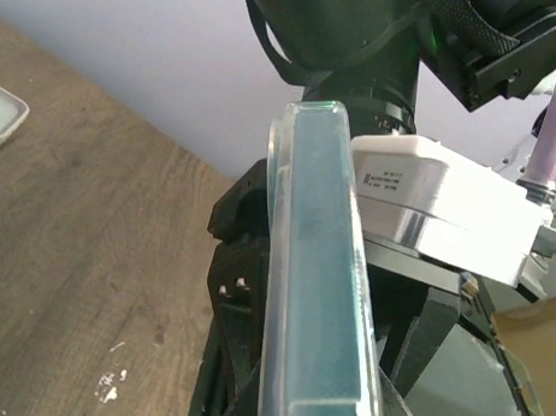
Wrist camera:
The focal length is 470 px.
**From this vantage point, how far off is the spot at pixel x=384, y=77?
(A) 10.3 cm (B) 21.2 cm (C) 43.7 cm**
(B) 21.2 cm

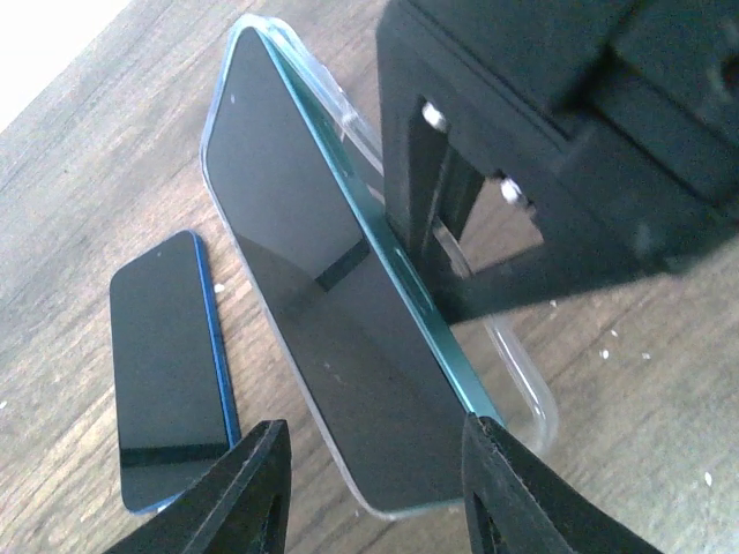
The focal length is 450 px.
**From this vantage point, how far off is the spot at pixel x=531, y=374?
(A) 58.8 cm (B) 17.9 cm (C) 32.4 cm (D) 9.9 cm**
(B) 17.9 cm

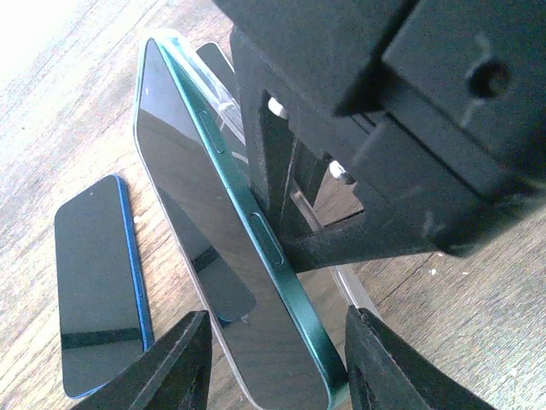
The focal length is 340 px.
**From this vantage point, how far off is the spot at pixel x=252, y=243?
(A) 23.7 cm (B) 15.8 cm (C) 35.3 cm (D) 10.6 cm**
(D) 10.6 cm

